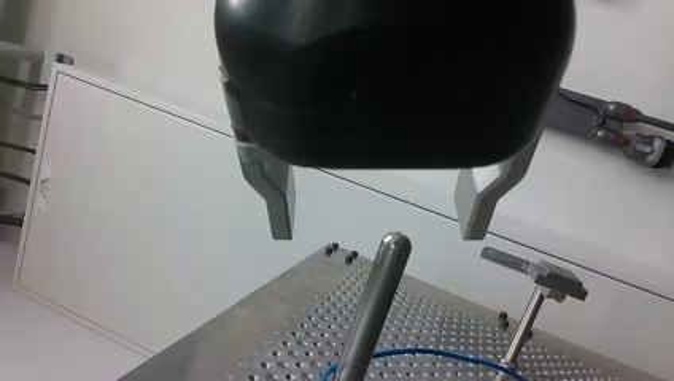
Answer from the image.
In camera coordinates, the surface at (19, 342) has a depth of 127.2 centimeters.
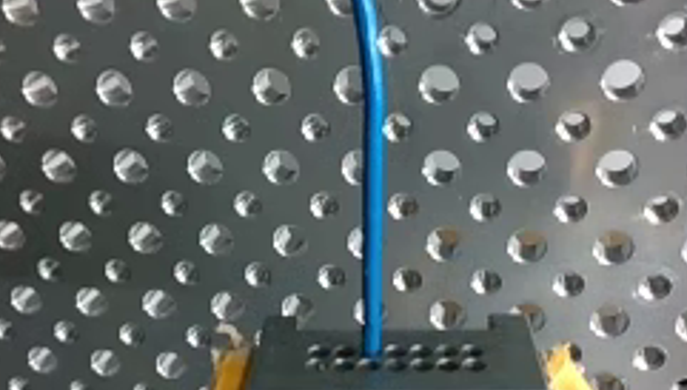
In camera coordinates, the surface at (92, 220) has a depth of 23.2 centimeters.
